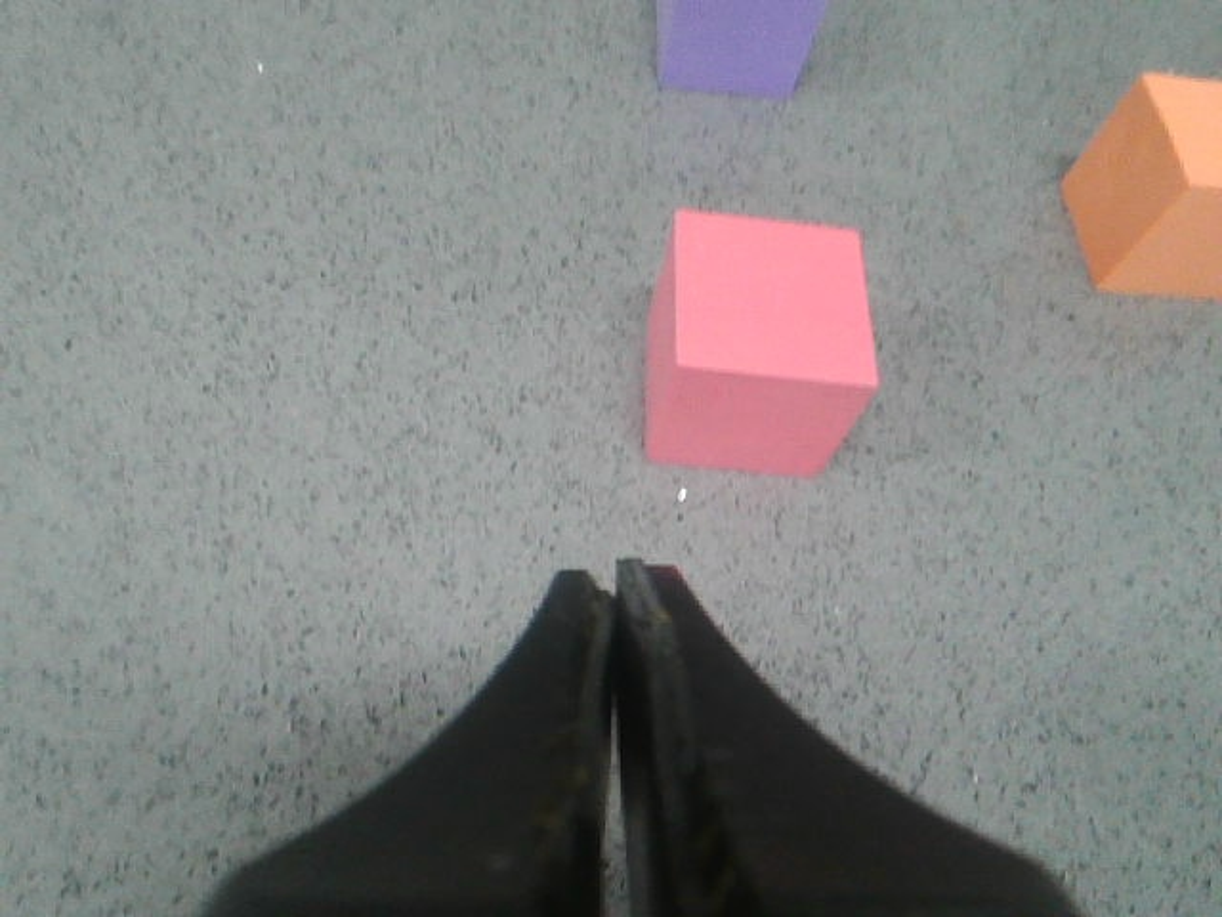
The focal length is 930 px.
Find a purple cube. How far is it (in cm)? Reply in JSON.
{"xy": [743, 42], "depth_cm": 39.4}
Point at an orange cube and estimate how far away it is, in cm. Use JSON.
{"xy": [1150, 186], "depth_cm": 35.2}
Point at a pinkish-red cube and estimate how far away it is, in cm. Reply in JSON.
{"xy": [762, 369], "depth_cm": 26.6}
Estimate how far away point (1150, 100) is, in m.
0.354
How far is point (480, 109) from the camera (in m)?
0.392
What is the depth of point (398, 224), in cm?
35.5
